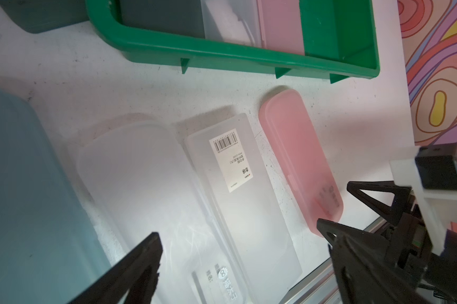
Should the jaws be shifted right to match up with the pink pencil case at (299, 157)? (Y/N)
Y
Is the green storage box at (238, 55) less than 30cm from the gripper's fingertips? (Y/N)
Y
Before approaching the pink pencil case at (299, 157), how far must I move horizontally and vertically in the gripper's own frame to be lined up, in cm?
right by 7.5cm and down by 4.1cm
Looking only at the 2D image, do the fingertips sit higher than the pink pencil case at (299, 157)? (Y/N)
N
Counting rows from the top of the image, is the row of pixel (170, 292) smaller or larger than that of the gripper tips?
larger
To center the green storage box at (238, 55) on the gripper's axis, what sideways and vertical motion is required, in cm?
left by 0.6cm and up by 8.2cm
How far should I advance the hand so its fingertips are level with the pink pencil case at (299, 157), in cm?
15.1cm
